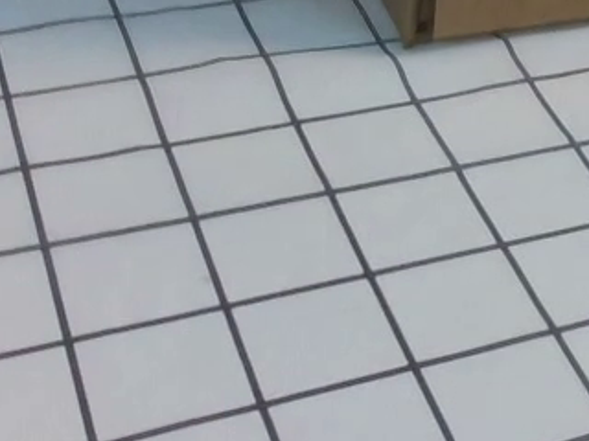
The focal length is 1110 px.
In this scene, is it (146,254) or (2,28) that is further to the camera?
(2,28)

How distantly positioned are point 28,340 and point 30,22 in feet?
0.486

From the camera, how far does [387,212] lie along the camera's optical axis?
14.30 inches

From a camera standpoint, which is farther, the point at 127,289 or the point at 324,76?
the point at 324,76

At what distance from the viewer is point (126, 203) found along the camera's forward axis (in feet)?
1.187

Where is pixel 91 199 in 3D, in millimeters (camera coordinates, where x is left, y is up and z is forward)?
(64, 6, 362)

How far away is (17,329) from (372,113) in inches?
5.77

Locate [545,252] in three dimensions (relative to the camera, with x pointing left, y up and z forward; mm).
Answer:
(-80, -10, 353)

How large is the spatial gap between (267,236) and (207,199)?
0.025m

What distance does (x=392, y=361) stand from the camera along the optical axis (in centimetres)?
32.1

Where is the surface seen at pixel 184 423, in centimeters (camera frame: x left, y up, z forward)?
(3.0, -5.6, 30.5)

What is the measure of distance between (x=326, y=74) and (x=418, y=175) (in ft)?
0.197

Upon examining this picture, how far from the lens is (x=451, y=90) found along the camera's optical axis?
408mm

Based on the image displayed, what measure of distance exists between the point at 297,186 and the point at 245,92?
0.164ft

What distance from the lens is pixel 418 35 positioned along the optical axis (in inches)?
16.68

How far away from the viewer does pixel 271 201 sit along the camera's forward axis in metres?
0.365

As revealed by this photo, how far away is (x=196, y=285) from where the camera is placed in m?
0.339

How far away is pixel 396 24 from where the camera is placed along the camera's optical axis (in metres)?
0.430

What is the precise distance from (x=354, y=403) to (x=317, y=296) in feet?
0.133

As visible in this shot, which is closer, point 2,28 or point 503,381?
point 503,381

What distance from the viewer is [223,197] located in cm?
36.5
